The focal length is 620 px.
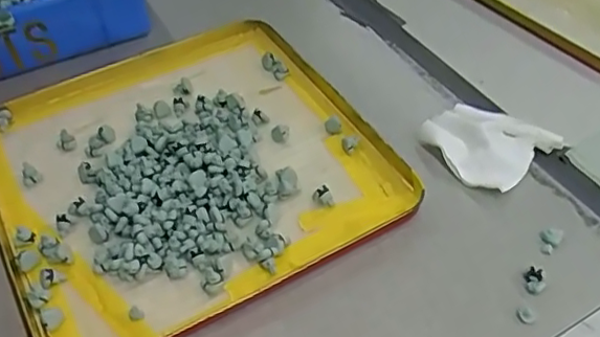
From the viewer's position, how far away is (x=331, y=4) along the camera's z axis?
22.26 inches

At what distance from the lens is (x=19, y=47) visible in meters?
0.526

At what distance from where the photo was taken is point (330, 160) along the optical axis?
0.423 m

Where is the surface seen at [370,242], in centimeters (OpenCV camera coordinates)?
(4.3, 4.5, 37.8)

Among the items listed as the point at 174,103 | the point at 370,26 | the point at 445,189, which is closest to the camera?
the point at 445,189

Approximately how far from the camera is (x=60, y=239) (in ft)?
1.273

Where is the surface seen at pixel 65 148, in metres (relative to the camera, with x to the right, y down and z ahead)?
(-0.170, -0.015, 0.455)

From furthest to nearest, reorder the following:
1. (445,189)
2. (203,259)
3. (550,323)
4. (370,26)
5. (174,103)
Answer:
(370,26)
(174,103)
(445,189)
(203,259)
(550,323)

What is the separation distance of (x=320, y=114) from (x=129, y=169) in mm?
141

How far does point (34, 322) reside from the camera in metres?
0.351

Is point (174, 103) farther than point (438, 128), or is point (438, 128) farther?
point (174, 103)

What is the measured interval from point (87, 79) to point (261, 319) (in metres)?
0.261

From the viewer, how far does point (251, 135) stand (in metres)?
0.444

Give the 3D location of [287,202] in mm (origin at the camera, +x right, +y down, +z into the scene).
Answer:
(-8, 22, 398)

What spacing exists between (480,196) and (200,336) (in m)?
0.198

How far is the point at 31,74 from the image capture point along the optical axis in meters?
0.536

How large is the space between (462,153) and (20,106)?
1.111 ft

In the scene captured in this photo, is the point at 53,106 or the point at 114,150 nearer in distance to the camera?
the point at 114,150

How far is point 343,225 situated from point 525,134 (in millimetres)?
150

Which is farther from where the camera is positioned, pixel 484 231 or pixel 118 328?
pixel 484 231

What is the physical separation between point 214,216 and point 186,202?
0.064ft

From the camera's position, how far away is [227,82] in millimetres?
485

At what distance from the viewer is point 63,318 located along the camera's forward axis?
35.3 centimetres
